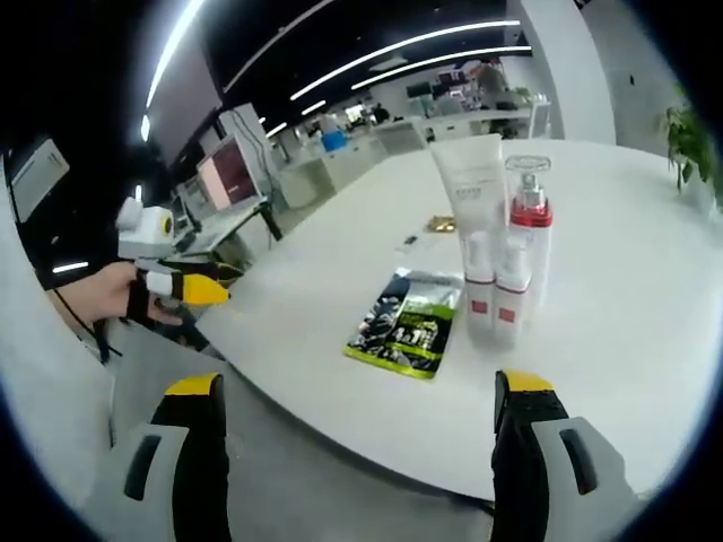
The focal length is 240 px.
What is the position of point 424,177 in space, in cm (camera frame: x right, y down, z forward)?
(20.7, -29.5, 68.9)

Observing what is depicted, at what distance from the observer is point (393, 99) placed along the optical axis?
3743 millimetres

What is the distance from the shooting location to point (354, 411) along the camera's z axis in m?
0.213

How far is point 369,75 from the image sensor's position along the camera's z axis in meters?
3.485

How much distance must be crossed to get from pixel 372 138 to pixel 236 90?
3.232 meters

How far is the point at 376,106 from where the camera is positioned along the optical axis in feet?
12.758

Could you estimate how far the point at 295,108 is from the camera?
399.7 cm

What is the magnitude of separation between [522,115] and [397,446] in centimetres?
268.0

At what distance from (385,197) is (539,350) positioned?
57.8 cm

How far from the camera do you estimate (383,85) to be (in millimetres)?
3600

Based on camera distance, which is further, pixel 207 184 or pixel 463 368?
pixel 207 184

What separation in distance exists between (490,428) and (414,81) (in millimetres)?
5105

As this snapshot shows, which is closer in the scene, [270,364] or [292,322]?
[270,364]

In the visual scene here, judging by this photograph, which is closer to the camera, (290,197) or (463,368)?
(463,368)

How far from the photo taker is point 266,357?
324mm

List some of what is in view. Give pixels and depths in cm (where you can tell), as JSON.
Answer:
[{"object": "tabletop", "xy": [634, 339]}, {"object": "flat packet", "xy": [409, 322], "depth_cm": 27.6}]

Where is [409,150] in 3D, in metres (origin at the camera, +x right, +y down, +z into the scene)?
(0.448, -1.059, 1.866)

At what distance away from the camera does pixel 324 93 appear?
380.3 centimetres
